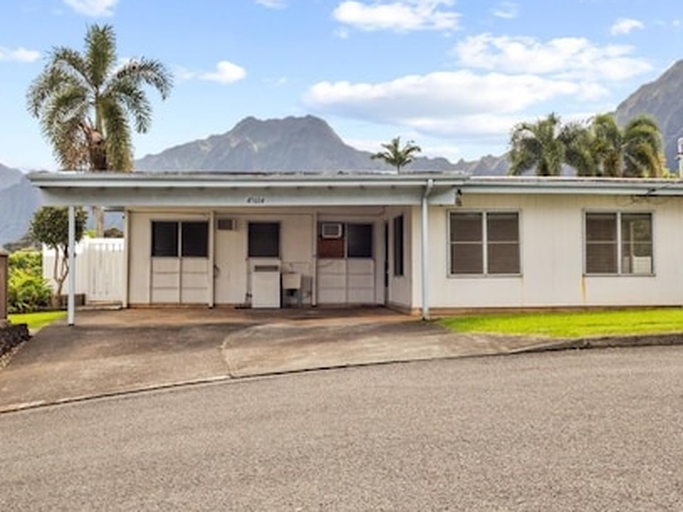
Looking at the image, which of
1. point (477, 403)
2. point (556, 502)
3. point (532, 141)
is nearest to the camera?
point (556, 502)

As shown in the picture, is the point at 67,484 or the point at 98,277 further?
the point at 98,277

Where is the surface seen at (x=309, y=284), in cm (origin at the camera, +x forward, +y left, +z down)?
(1948, 77, 70)

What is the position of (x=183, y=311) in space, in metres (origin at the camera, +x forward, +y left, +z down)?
(18.19, 3.57, 1.25)

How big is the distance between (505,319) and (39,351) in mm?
7799

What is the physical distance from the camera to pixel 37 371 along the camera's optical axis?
1093 cm

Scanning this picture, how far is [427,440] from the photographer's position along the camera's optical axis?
5.91m

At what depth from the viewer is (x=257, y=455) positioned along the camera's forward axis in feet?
19.3

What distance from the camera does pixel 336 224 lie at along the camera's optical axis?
767 inches

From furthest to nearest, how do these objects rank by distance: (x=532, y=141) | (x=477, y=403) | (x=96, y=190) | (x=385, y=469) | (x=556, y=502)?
(x=532, y=141)
(x=96, y=190)
(x=477, y=403)
(x=385, y=469)
(x=556, y=502)

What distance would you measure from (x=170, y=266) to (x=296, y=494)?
591 inches

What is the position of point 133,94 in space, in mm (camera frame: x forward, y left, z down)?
(29589, 7726, -6001)

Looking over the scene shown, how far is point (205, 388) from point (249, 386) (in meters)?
0.53

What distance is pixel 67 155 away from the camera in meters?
29.0

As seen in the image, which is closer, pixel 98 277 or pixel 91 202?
pixel 91 202

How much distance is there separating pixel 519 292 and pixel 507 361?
617 cm

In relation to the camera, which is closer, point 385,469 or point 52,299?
point 385,469

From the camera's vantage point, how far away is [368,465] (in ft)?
17.6

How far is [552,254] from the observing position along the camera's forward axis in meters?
15.7

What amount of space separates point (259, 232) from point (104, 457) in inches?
522

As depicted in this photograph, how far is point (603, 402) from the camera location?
6.78m

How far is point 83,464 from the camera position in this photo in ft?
20.3

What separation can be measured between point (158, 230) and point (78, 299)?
3.13 m
